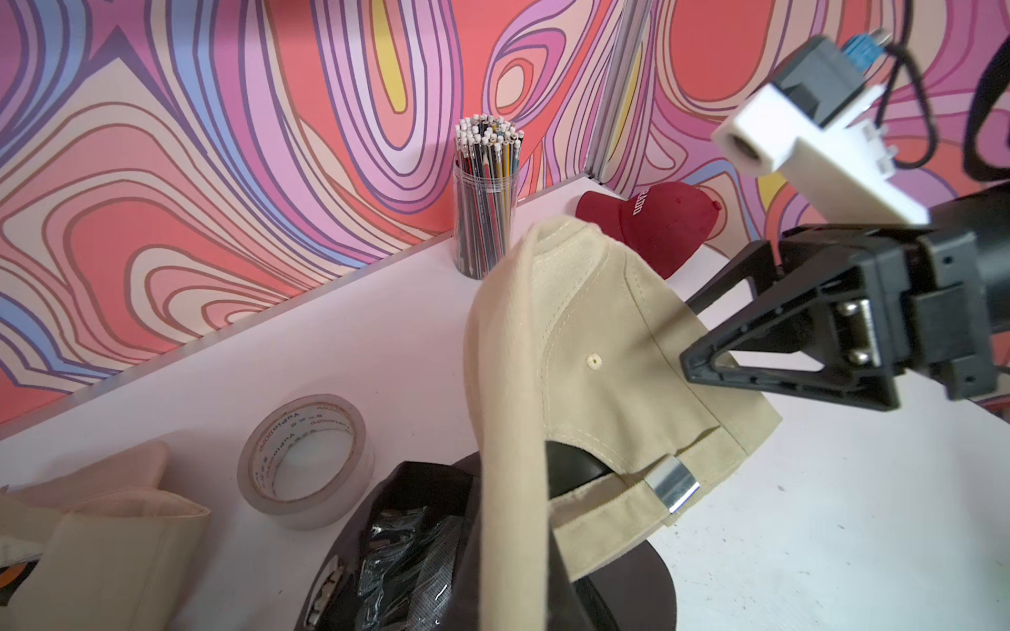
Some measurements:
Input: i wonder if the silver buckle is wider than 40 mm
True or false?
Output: False.
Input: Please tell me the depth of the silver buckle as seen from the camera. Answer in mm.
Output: 177 mm.
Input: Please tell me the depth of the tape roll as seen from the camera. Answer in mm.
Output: 336 mm.
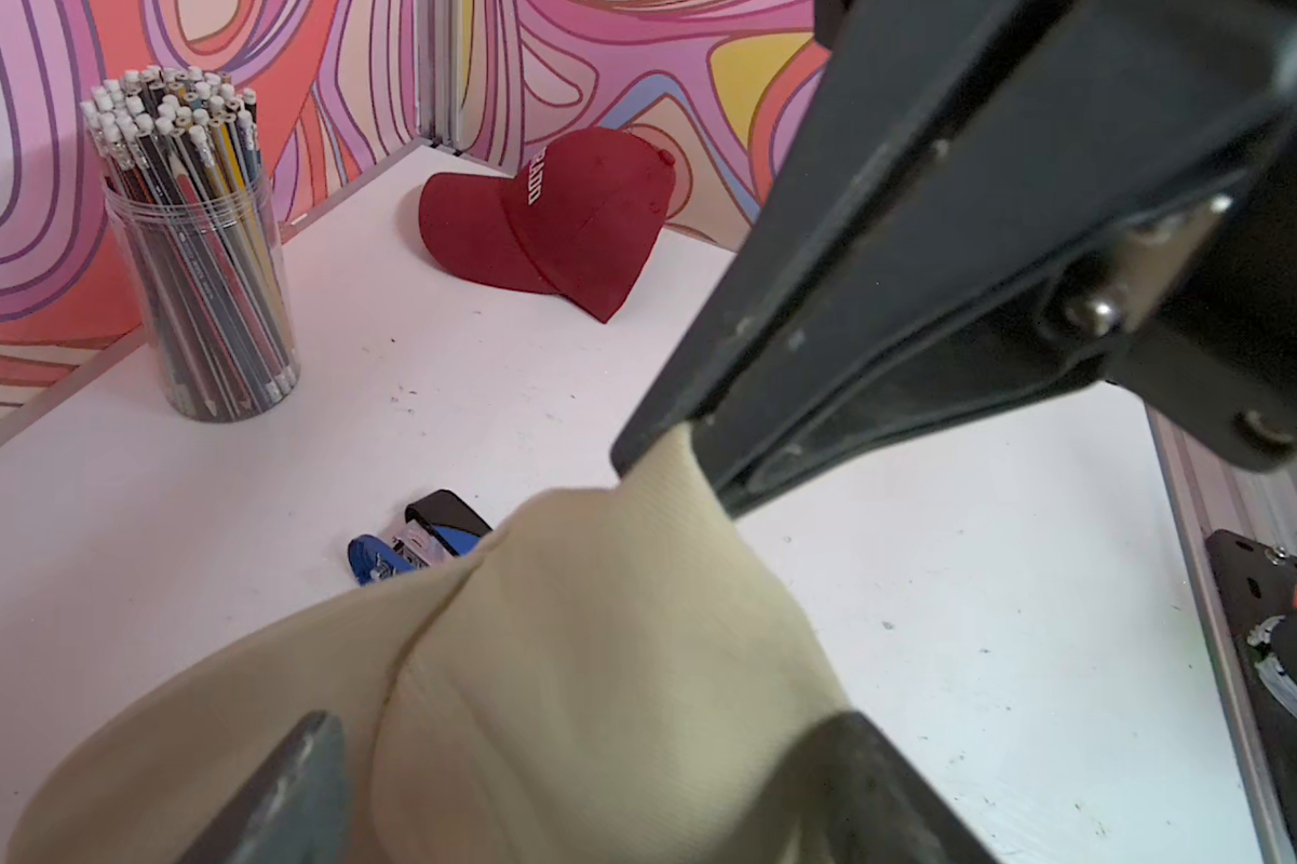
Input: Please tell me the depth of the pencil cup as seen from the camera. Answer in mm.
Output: 404 mm.
